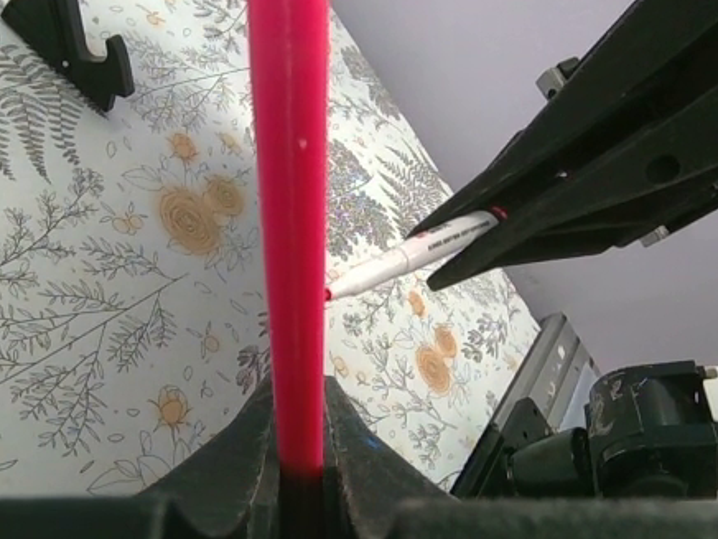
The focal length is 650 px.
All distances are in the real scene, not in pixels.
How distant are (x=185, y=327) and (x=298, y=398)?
258 mm

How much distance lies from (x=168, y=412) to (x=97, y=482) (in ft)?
0.161

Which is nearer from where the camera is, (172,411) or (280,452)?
(280,452)

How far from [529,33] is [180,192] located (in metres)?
0.437

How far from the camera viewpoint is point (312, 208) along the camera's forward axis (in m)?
0.064

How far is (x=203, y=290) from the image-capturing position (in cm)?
34.8

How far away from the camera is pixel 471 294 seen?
1.976 ft

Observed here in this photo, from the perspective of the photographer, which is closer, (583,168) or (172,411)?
(583,168)

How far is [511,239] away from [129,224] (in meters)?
0.205

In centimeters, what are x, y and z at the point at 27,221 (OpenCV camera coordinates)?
(-15.1, -2.2, 28.5)

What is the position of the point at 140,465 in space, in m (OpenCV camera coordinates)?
(-0.094, 0.085, 0.268)

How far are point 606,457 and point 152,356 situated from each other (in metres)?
0.283

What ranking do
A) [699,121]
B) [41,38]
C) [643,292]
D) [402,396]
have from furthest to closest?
[643,292] > [402,396] > [41,38] > [699,121]

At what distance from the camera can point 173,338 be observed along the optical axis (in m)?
0.316

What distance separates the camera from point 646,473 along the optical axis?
1.304 ft

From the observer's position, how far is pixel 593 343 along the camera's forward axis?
731 millimetres

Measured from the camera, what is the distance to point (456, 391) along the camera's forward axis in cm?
49.8

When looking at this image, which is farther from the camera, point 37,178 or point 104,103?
point 104,103

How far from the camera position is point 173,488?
7.9 centimetres

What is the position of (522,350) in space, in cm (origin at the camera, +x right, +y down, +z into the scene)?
(15.5, 7.8, 62.6)

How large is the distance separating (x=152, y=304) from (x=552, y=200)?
0.199 metres

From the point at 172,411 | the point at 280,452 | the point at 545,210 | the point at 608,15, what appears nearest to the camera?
the point at 280,452

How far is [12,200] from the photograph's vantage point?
285mm
